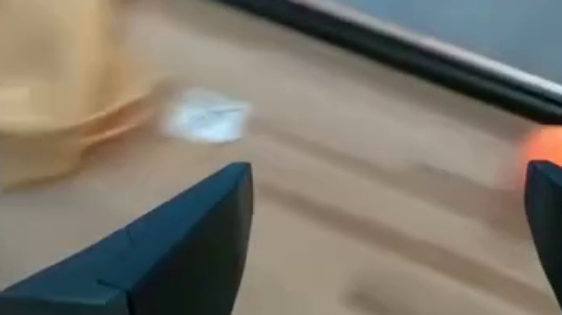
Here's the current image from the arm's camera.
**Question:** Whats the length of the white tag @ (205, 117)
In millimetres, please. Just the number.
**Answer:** 61

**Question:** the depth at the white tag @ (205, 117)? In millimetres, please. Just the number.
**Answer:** 392

